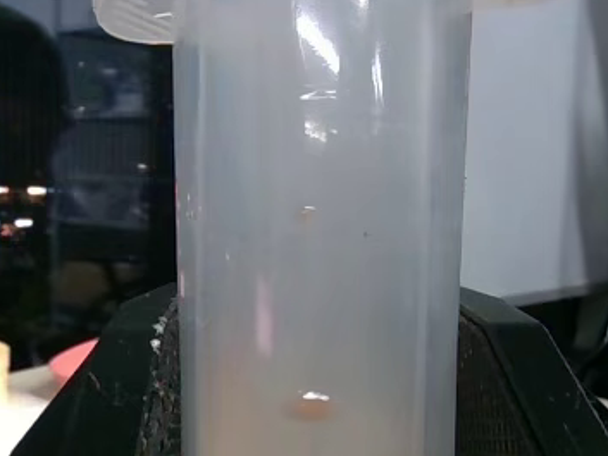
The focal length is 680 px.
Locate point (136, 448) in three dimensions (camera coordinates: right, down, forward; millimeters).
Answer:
(-16, 21, 64)

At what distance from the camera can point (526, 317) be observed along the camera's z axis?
8.2cm

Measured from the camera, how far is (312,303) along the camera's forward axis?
7.5 centimetres

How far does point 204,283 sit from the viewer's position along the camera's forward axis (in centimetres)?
7.9

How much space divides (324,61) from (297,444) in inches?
1.66

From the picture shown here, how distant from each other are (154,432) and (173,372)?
12mm

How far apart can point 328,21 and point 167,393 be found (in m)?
0.05

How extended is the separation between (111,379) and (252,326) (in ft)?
0.05

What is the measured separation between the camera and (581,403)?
0.07m

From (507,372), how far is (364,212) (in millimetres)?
22

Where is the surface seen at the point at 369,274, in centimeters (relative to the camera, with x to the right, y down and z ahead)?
(0.7, 0.5, 7.5)

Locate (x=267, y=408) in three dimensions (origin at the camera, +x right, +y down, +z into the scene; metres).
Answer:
(-0.004, 0.020, 0.076)

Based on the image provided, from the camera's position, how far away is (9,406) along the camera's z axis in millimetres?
383

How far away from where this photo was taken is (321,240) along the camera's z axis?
0.07m

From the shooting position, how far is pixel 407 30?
0.07m

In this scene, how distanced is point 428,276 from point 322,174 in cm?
1.7

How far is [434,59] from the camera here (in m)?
0.08

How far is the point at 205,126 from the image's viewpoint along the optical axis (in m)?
0.08
